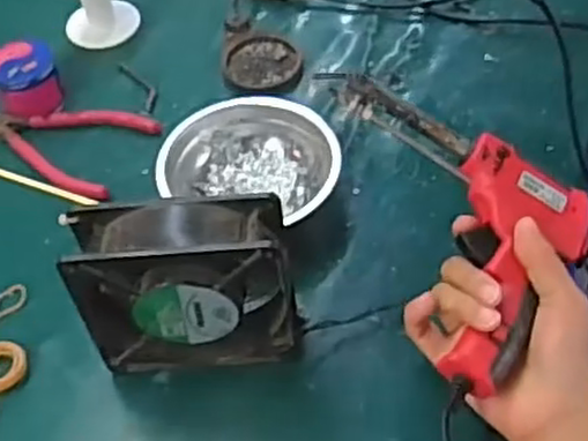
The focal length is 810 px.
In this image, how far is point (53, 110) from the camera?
2.187ft

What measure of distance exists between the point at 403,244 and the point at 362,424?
0.448ft

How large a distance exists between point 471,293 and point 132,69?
0.383 meters

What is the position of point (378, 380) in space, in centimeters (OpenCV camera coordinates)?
(5.1, 9.7, 49.3)

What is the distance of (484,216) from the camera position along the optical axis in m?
0.490

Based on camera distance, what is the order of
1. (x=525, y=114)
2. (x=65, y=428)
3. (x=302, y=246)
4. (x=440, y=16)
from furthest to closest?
(x=440, y=16), (x=525, y=114), (x=302, y=246), (x=65, y=428)

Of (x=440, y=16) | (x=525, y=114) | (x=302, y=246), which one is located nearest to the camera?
(x=302, y=246)

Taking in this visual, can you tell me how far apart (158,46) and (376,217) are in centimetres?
27.0

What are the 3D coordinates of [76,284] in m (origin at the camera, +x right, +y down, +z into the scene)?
(-0.120, 0.035, 0.452)

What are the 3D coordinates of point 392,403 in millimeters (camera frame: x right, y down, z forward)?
(58, 108, 481)

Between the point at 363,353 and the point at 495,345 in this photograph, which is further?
the point at 363,353

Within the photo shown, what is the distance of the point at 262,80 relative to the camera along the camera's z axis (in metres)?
0.677

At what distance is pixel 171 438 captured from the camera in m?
0.494

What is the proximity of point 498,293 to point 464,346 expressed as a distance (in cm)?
3.5

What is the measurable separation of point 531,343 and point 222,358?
19.0 cm

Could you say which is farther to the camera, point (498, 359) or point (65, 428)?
point (65, 428)

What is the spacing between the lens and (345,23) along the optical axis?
0.723 meters

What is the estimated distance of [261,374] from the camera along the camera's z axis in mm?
514

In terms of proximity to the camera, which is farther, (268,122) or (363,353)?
(268,122)

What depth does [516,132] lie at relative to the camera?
61.7cm

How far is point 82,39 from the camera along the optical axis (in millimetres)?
725

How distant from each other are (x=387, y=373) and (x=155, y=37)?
0.390 m

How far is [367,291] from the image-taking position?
0.536 meters
